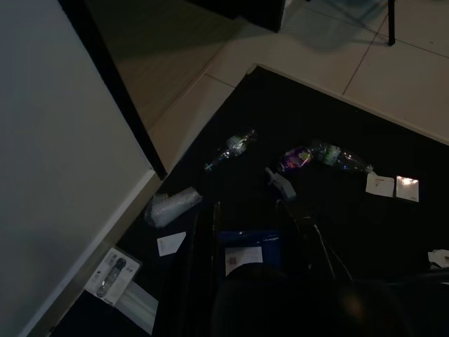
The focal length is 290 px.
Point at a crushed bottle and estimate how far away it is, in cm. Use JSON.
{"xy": [236, 145], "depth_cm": 88.6}
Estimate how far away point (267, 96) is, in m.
1.027
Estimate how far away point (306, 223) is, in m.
0.102
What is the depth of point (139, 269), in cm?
77.6
